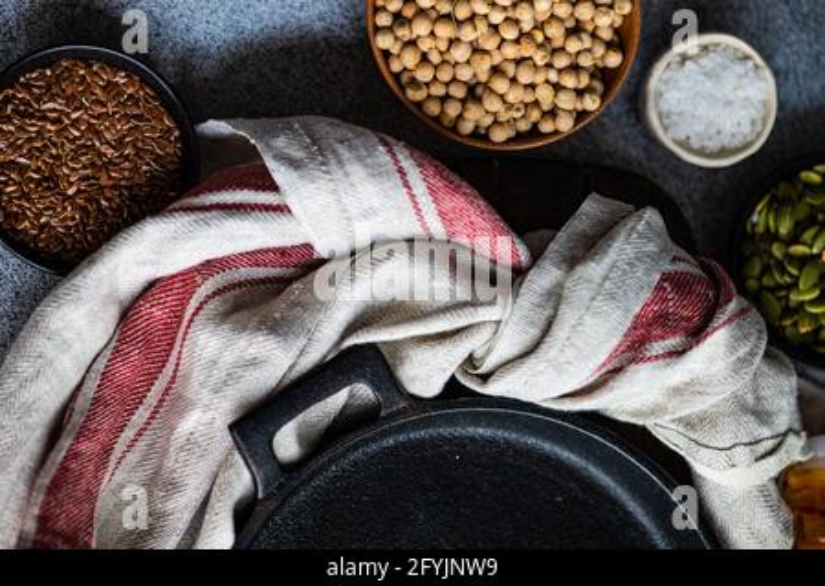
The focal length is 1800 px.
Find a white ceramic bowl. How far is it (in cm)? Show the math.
Pixel: (688, 151)
Edge pixels: (642, 97), (776, 112)
Size in the image = √((776 − 642)² + (112 − 97)²) = 135 px
Actual size ≈ 6.5 cm
Depth = focal length × actual size / size in the image = 1800 × 6.5 / 135 = 86.7 cm
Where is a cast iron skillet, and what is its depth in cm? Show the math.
Pixel: (451, 475)
Edge pixels: (242, 453), (708, 533)
Size in the image = √((708 − 242)² + (533 − 453)²) = 473 px
Actual size ≈ 21.3 cm
Depth = focal length × actual size / size in the image = 1800 × 21.3 / 473 = 81.1 cm
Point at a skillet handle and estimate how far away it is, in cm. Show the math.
Pixel: (307, 398)
Edge pixels: (241, 455), (384, 358)
Size in the image = √((384 − 241)² + (455 − 358)²) = 173 px
Actual size ≈ 7.3 cm
Depth = focal length × actual size / size in the image = 1800 × 7.3 / 173 = 76.0 cm
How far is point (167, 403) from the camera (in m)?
0.791
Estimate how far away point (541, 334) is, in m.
0.789
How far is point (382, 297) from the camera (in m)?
0.793
